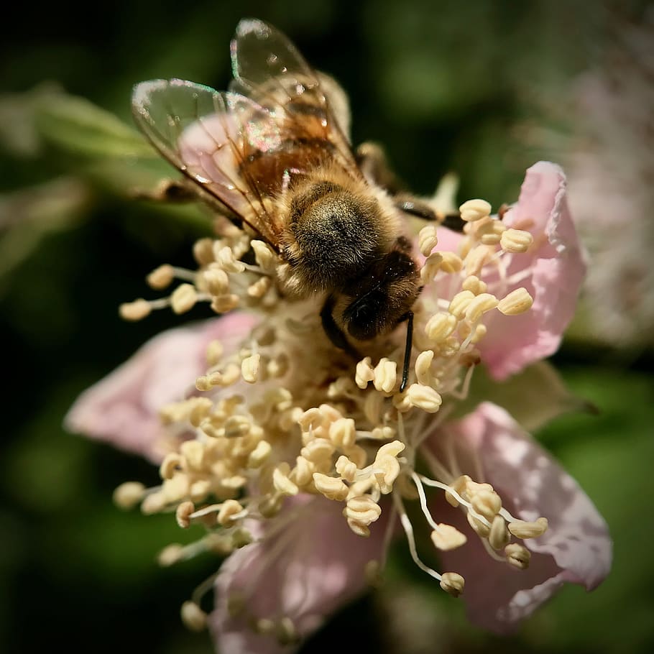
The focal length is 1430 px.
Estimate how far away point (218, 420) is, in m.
0.053
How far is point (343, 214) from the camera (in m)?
0.049
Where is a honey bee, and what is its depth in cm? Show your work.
Position in the image: (293, 182)
Edges: (175, 79), (411, 343)
Size in pixels = sqrt((411 - 175)^2 + (343 - 79)^2) = 354 px
Actual size ≈ 1.2 cm
Depth = focal length * actual size / size in pixels = 1430 * 1.2 / 354 = 4.8 cm
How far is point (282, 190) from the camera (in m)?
0.050
